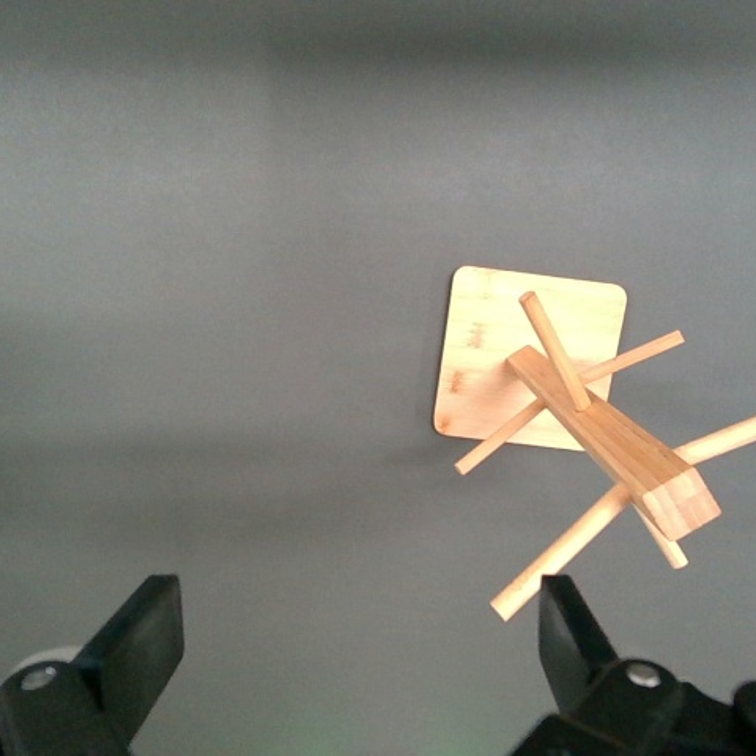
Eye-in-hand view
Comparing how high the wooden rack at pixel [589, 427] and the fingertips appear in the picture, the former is higher.
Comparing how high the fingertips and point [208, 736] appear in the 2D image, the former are higher.
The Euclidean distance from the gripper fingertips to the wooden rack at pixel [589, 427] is 8.5 in.
